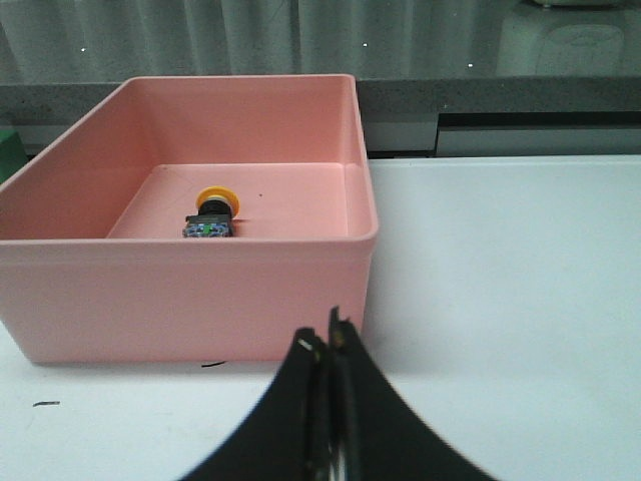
The distance from the gripper fingertips to the pink plastic bin at [191, 291] is what, in inches? Answer in JSON.
Answer:
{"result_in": 7.2}
How big is the sideways gap from the hand to the small push-button switch at [211, 212], and which way, in inches? Answer in JSON. Use signs: + is right.
Answer:
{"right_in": -3.8}
Approach-axis distance from fingertips to the small push-button switch at [211, 212], please. In inches, please. Answer in JSON.
Answer:
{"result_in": 12.0}
